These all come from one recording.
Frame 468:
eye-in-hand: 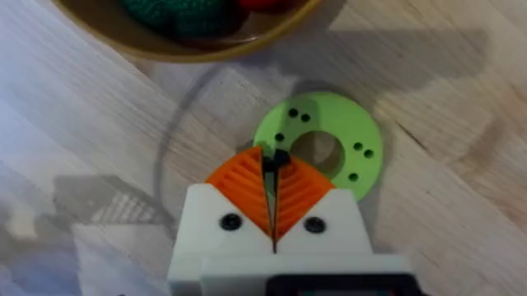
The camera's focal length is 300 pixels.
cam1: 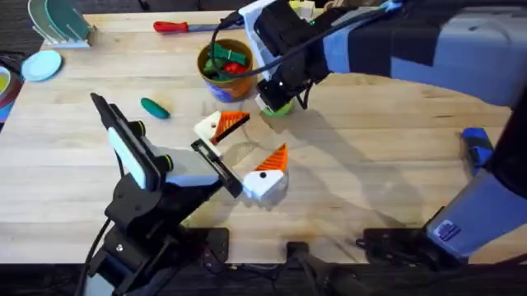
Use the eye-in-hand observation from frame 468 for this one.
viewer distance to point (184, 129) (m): 0.228
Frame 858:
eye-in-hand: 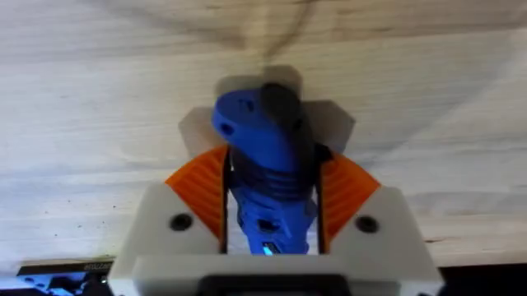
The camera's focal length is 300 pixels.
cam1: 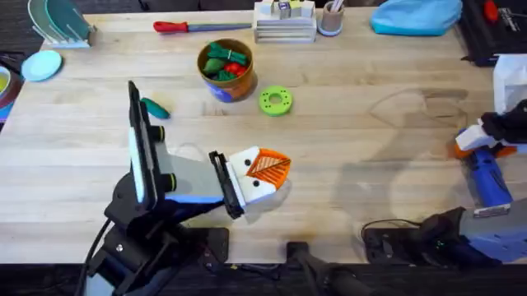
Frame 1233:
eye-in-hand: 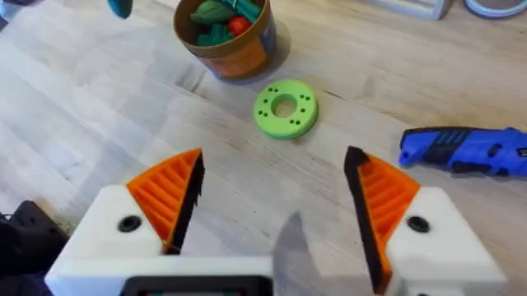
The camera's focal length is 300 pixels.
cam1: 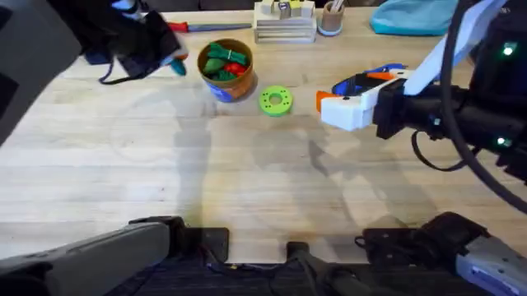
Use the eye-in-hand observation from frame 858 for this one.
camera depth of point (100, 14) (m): 0.130
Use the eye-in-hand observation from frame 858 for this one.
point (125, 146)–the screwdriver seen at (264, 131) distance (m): 0.095
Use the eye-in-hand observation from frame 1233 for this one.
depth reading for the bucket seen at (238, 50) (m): 0.399
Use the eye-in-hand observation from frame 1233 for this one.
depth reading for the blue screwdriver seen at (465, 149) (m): 0.317
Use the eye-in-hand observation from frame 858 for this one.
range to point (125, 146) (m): 0.192
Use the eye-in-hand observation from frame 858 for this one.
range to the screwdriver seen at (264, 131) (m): 0.161
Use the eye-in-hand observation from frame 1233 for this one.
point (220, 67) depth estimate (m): 0.432
